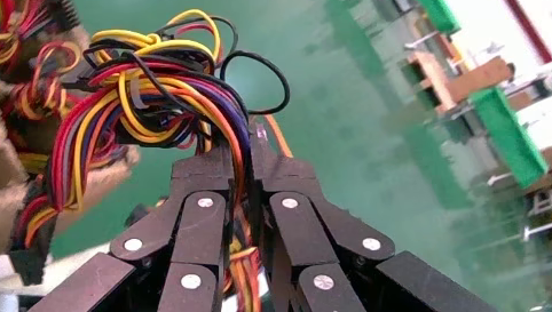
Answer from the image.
What distance separates the surface at (23,20) from the surface at (131,160)?

0.157 m

how far away is the surface at (20,190) from the camera in this shot

0.326 m

camera to the surface at (45,72) distance pls

0.399 m

How much distance separates the camera from the surface at (456,90)?

5.740 m

If I'm looking through this camera, how far away is the surface at (23,20)?

0.406 m

Who's farther from the camera here, the surface at (5,111) or the surface at (538,48)?

the surface at (538,48)

